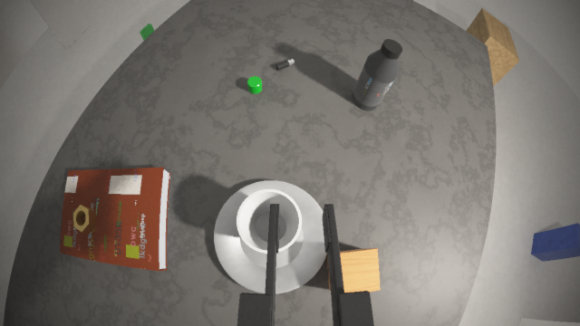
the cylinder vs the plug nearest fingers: the cylinder
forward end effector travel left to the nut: 54 mm
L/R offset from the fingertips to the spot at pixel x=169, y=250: 187 mm to the left
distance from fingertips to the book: 310 mm
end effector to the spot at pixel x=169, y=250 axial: 51 mm
